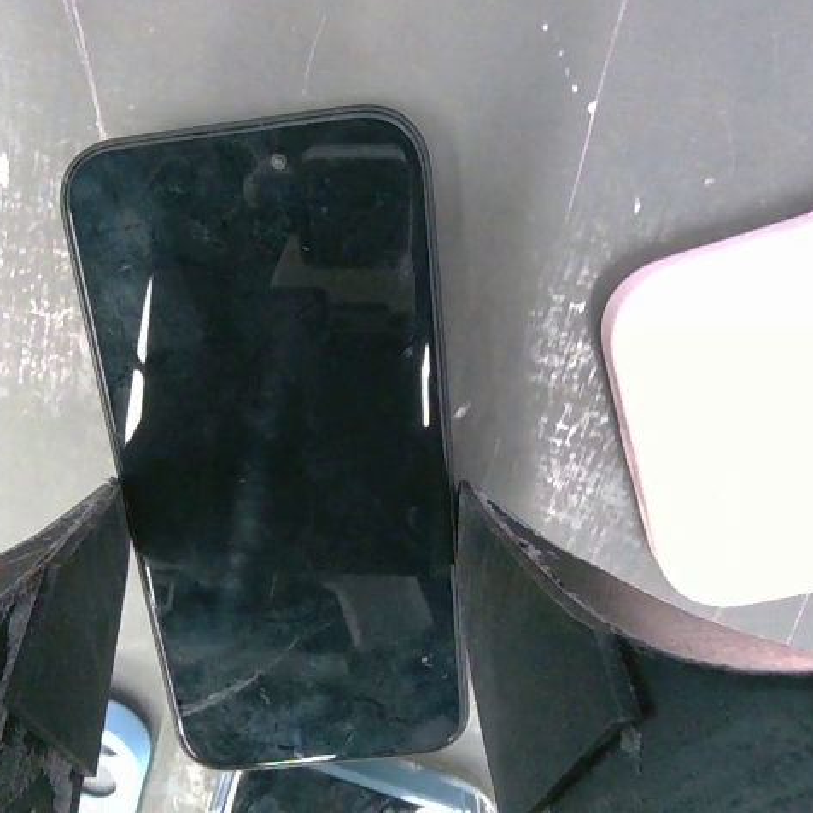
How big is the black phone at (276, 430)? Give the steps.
Actual size ≈ 14.2 cm
Endpoints: (238, 124), (317, 759)
Size in pixels = √((317 − 238)² + (759 − 124)²) = 640 px
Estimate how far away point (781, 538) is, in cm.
13.8
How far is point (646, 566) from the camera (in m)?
0.153
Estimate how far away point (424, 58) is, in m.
0.126
